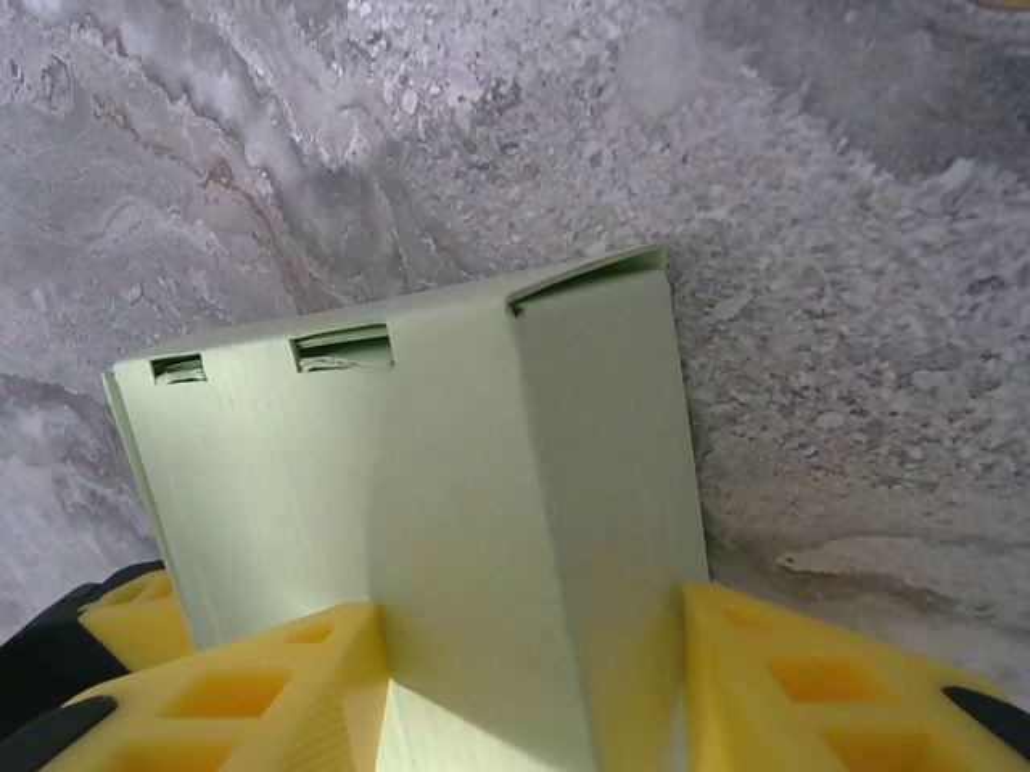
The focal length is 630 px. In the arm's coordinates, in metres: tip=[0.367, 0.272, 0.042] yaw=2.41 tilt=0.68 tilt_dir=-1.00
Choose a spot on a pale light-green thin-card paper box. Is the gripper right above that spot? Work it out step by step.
Pale light-green thin-card paper box: at (462, 457)
Going straight down, the gripper lands at: (524, 624)
Gap right in the picture ≈ 0.003 m
Gap up in the picture ≈ 0.032 m
Picture right, in the arm's axes = (cos(yaw), sin(yaw)) = (cos(2.41), sin(2.41)) = (-0.744, 0.668)
Picture up, in the arm's axes = (-sin(yaw), cos(yaw)) = (-0.668, -0.744)
Move = gap right · picture right + gap up · picture up = 0.003 · (-0.744, 0.668) + 0.032 · (-0.668, -0.744) = (-0.024, -0.022) m
New position = tip + move = (0.367, 0.272) + (-0.024, -0.022) = (0.343, 0.250) m
Distance to move = √((-0.024)² + (-0.022)²) = 0.033 m
Lined up (within 0.02 m)? 0.033 ≥ 0.02, so no
